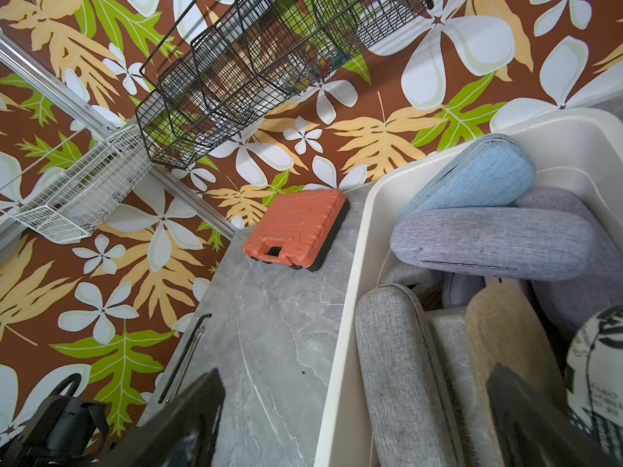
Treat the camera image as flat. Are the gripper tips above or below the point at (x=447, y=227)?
below
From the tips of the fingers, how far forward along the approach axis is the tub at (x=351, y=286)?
15.2 centimeters
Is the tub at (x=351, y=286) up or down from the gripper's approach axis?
down
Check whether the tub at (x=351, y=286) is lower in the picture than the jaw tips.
no
